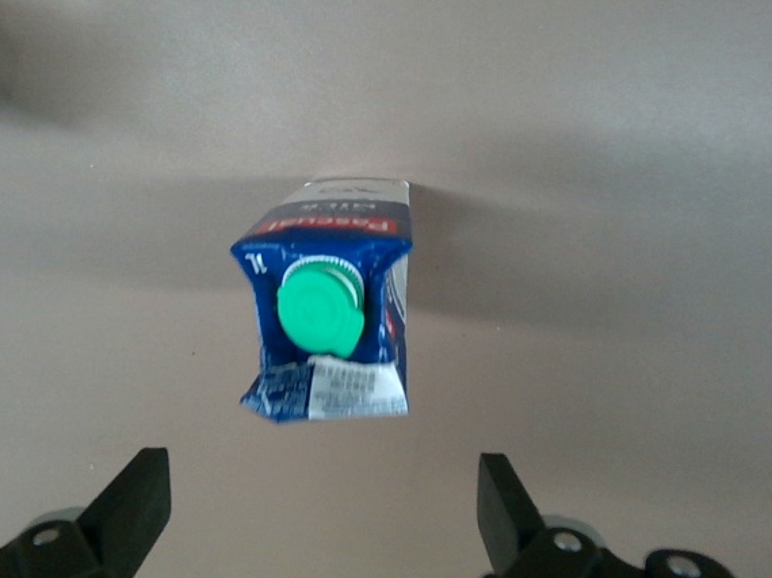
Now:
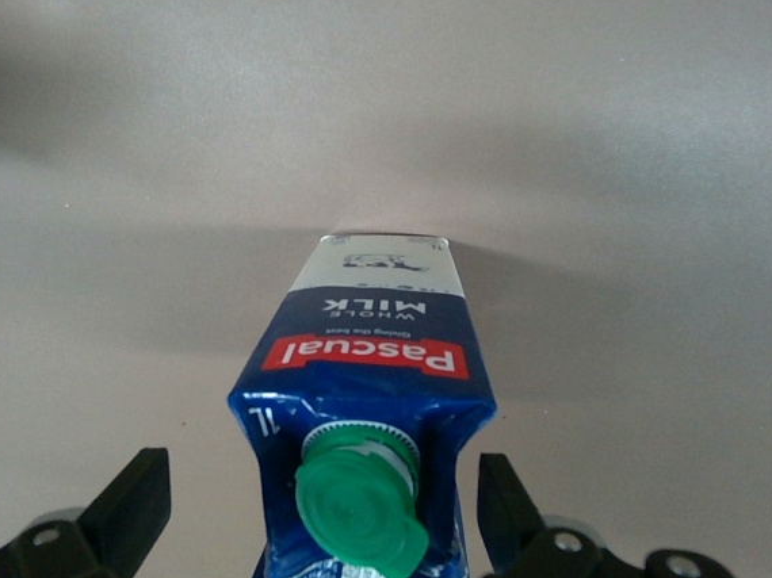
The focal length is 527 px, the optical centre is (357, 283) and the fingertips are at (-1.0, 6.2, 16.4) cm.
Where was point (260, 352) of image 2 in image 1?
[254, 229]
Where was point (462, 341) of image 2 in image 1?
[396, 220]
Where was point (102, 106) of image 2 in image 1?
[119, 80]
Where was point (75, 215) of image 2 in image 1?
[97, 174]
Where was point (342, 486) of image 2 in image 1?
[308, 295]
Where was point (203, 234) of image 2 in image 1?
[206, 186]
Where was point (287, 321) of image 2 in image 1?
[274, 215]
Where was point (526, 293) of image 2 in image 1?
[475, 225]
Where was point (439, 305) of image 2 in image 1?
[386, 206]
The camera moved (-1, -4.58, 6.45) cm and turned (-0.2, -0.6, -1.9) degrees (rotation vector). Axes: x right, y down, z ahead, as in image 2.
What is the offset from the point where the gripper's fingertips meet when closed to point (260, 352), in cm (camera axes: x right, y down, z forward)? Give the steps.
Same point in image 1: (254, 229)
Lens distortion: small
Corrected for the turn = (254, 229) rotated by (0.2, 0.6, 1.9) degrees = (262, 224)
Disparity in y = 224 − 352 = -128 px
Pixels from centre = 224 − 283 = -59 px
Depth = (focal length × move down − pixels from centre × move ahead) ÷ disparity = (527 × (-4.58) − (-59) × 6.45) ÷ (-128) = (-2413.66 − (-380.55)) ÷ (-128) = -2033.11 ÷ (-128) = 15.9 cm
Right of the camera = (x − centre x) × depth ÷ focal length = (260 − 357) × 15.9 ÷ 527 = -2.9 cm
Down from the camera = (y − centre y) × depth ÷ focal length = (352 − 283) × 15.9 ÷ 527 = 2.1 cm
Offset = (right, down, depth) − fingertips = (-2.9, 2.1, 15.9) − (-1.0, 6.2, 16.4) = (-1.9, -4.1, -0.5) cm
Between the fingers? no
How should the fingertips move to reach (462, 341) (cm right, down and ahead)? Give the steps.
Same point in image 1: (396, 220)
Lens distortion: small
Corrected for the turn = (396, 220) rotated by (0.2, 0.6, 1.9) degrees = (404, 220)
Disparity in y = 220 − 341 = -121 px
Pixels from centre = 220 − 283 = -63 px
Depth = (focal length × move down − pixels from centre × move ahead) ÷ disparity = (527 × (-4.58) − (-63) × 6.45) ÷ (-121) = (-2413.66 − (-406.35)) ÷ (-121) = -2007.31 ÷ (-121) = 16.6 cm
Right of the camera = (x − centre x) × depth ÷ focal length = (462 − 357) × 16.6 ÷ 527 = 3.3 cm
Down from the camera = (y − centre y) × depth ÷ focal length = (341 − 283) × 16.6 ÷ 527 = 1.8 cm
Offset = (right, down, depth) − fingertips = (3.3, 1.8, 16.6) − (-1.0, 6.2, 16.4) = (4.3, -4.4, 0.2) cm
Between the fingers? no
